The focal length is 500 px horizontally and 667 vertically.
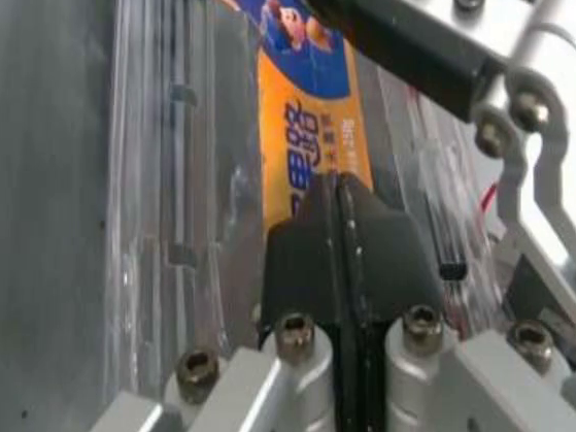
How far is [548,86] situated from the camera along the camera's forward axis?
0.076 meters

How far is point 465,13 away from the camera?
0.305 feet

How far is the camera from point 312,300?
0.108m

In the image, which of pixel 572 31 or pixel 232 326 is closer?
pixel 572 31

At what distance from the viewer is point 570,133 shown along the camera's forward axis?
0.255 ft

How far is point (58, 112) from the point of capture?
12.4 cm

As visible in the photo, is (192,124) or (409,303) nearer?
(409,303)

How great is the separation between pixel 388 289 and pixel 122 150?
77 mm

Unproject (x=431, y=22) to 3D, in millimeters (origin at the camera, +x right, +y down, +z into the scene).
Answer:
(28, -28, 96)

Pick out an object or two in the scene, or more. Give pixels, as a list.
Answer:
- labelled lid [305,133]

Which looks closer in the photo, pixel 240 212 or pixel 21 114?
pixel 21 114

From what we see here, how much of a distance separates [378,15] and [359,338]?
0.050m

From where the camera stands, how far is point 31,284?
10.8 centimetres

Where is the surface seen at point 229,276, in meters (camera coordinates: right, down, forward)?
(-0.018, 0.014, 0.153)

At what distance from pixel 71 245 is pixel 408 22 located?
0.084m

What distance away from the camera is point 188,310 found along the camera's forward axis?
0.139 meters

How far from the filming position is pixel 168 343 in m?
0.130

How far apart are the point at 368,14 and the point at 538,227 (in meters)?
0.046
